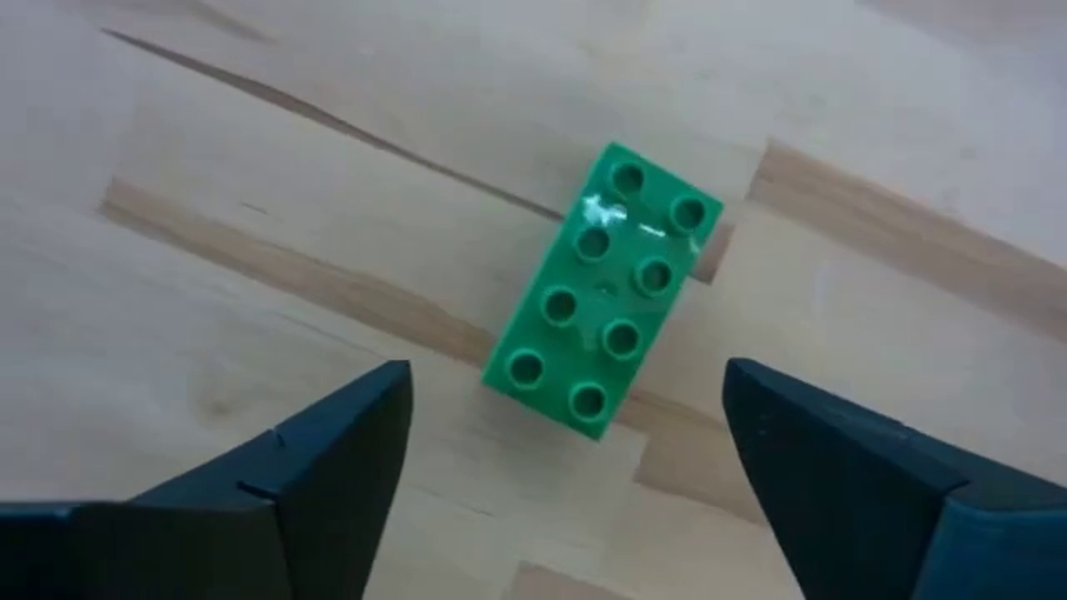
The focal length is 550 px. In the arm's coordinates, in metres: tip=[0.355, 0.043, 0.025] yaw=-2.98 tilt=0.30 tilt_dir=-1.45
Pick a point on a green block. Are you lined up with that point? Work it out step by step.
Green block: pixel (604, 292)
Where the gripper would land: (576, 373)
Gap right in the image ≈ 0.006 m
Gap up in the image ≈ 0.018 m
Image right, in the arm's axes = (cos(yaw), sin(yaw)) = (cos(-2.98), sin(-2.98)) = (-0.987, -0.161)
Image up, in the arm's axes = (-sin(yaw), cos(yaw)) = (0.161, -0.987)
Move = gap right * image right + gap up * image up = 0.006 * (-0.987, -0.161) + 0.018 * (0.161, -0.987) = (-0.003, -0.019) m
Target = tip + move = (0.355, 0.043) + (-0.003, -0.019) = (0.352, 0.024) m
Length of the move = sqrt((-0.003)^2 + (-0.019)^2) = 0.019 m
Lined up (within 0.02 m)? 0.019 < 0.02, so yes
